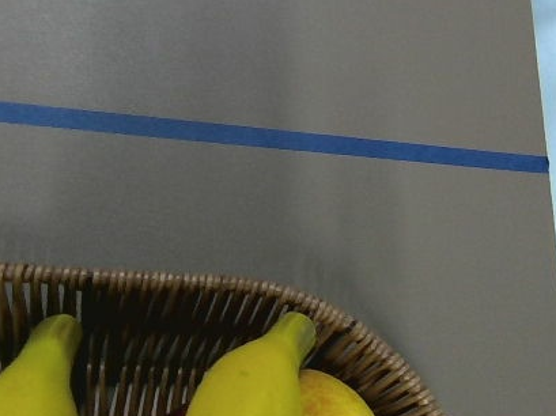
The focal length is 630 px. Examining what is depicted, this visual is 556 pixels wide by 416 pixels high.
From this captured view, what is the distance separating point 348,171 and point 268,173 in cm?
4.2

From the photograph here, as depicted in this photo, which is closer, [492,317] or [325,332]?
[325,332]

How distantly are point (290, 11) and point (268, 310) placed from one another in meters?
0.160

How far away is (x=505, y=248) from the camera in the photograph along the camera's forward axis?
33.3cm

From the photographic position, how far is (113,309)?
0.243 metres

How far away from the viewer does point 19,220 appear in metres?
0.267

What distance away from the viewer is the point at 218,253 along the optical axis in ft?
0.948

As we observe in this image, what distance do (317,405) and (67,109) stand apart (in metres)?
0.168

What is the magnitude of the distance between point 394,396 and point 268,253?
83mm

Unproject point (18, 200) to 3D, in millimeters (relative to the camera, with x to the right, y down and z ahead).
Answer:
(-112, -3, 268)

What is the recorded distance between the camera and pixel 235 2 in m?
0.316

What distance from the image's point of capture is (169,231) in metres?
0.285

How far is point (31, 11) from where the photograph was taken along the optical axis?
0.286m

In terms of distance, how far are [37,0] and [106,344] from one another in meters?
0.162

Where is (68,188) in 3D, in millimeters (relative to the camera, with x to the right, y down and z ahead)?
(-93, -9, 275)

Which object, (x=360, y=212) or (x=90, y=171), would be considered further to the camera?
(x=360, y=212)

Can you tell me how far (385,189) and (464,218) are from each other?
0.046 m

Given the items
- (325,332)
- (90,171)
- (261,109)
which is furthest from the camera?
(261,109)

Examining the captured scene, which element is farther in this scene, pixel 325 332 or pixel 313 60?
pixel 313 60

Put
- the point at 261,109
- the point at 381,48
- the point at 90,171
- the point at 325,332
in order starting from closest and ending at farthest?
1. the point at 325,332
2. the point at 90,171
3. the point at 261,109
4. the point at 381,48

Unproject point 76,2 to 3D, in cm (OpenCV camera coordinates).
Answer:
(-9.7, -9.9, 29.3)

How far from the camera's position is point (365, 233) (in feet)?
1.023

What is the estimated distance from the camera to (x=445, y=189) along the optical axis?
33.0 cm
